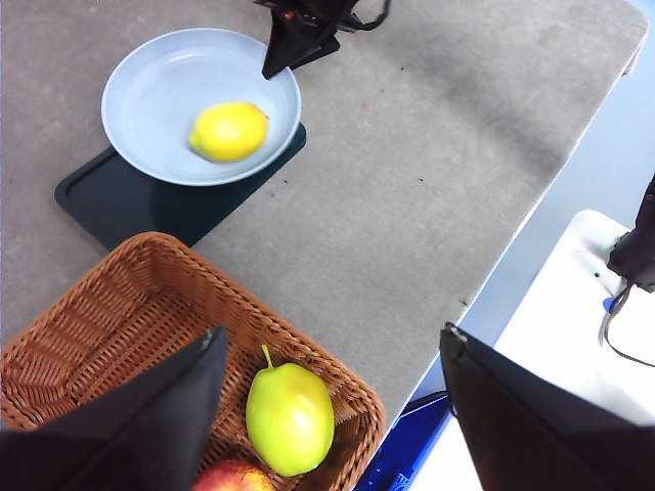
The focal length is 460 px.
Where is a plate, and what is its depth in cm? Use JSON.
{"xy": [187, 71], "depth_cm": 59.4}
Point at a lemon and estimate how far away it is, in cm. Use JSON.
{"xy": [228, 130], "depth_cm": 51.9}
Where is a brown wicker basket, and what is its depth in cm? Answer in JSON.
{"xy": [154, 296], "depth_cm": 47.2}
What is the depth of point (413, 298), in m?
0.498
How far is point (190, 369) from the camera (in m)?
0.102
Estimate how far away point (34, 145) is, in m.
0.558
